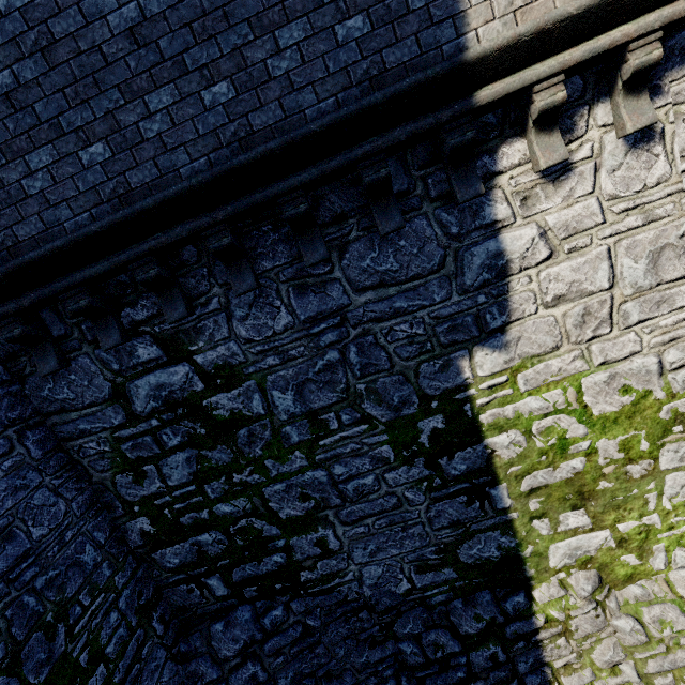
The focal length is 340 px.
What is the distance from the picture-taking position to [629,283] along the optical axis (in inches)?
178

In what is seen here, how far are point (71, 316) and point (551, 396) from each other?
6850mm

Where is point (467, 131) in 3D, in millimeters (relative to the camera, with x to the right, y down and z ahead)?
(1369, -2320, 3760)

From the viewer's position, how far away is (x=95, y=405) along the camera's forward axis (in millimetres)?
5051

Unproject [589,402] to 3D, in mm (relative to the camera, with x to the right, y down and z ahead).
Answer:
(3573, 876, 4961)

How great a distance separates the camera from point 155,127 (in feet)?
12.0

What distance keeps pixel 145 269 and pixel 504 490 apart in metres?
6.01

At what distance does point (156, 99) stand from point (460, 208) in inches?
142

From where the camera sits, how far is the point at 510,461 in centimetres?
522

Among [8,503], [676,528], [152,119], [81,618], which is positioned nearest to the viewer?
[152,119]

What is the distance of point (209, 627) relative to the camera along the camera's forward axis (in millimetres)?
5965

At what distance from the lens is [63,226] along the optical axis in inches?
155

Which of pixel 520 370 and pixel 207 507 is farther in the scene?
pixel 207 507

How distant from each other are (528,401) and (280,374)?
142 inches

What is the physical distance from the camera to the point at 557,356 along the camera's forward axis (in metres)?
4.79

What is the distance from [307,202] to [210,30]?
184 centimetres

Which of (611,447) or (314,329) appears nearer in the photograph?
(314,329)

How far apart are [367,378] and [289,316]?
1.41m

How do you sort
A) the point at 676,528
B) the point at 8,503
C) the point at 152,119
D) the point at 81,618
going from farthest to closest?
1. the point at 676,528
2. the point at 81,618
3. the point at 8,503
4. the point at 152,119

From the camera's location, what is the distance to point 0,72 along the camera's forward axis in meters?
3.54

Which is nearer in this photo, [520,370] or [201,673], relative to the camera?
[520,370]

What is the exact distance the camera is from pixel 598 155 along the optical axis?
4.13 m

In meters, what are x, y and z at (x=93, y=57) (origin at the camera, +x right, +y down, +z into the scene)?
(-2.54, -2.91, 3.50)
